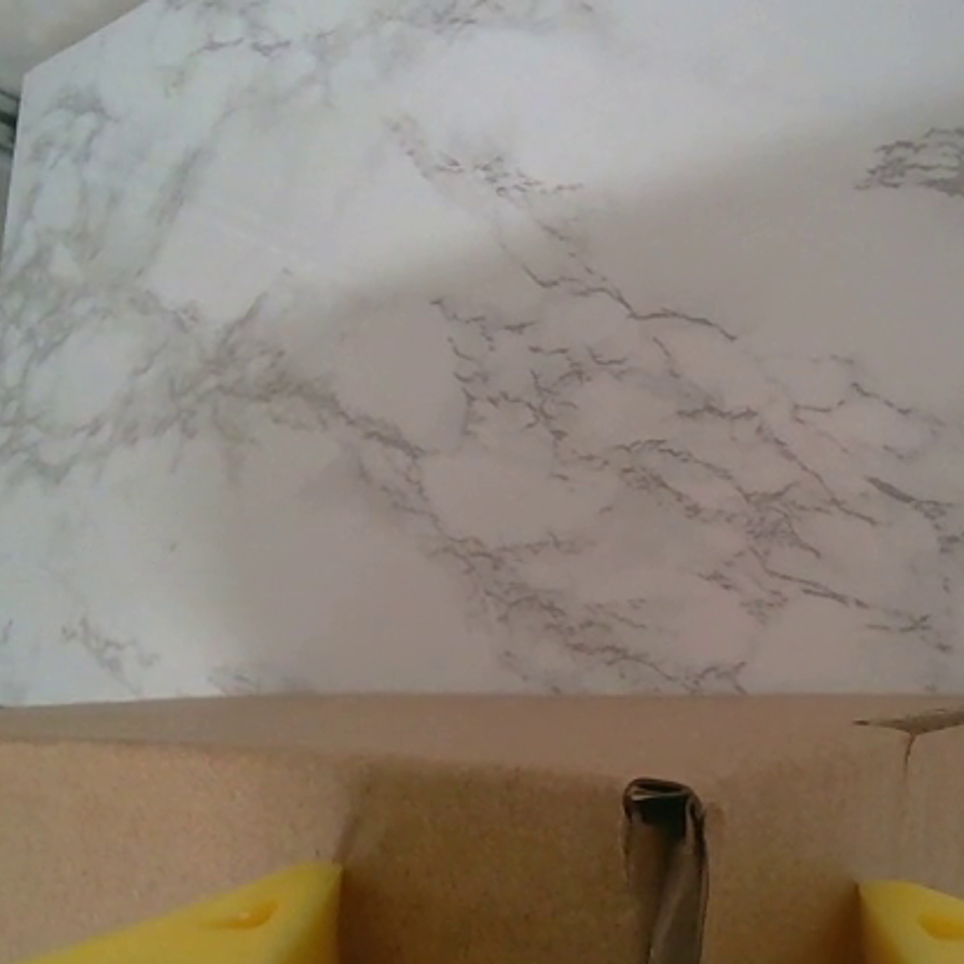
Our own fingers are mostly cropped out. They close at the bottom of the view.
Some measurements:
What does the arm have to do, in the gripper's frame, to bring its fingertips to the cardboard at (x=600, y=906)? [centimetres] left: 0.0 cm, up: 1.6 cm, back: 1.4 cm
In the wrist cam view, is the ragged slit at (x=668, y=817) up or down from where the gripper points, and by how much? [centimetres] up: 2.3 cm
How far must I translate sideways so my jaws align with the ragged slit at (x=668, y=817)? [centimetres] right: 0.5 cm
